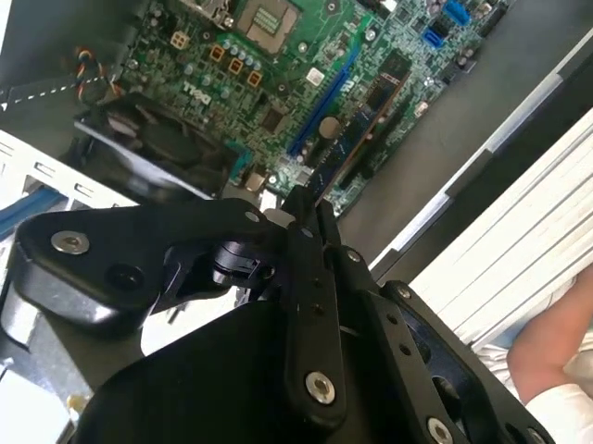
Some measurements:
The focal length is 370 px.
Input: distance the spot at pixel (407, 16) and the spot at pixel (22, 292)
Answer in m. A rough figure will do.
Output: 0.32 m
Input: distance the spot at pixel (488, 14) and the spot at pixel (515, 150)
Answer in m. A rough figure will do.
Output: 0.17 m
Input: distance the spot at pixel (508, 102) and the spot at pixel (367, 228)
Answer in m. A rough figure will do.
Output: 0.14 m
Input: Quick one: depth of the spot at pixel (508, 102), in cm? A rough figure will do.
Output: 24 cm
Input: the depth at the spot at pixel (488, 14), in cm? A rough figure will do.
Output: 29 cm
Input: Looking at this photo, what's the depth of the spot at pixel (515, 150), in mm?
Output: 191 mm
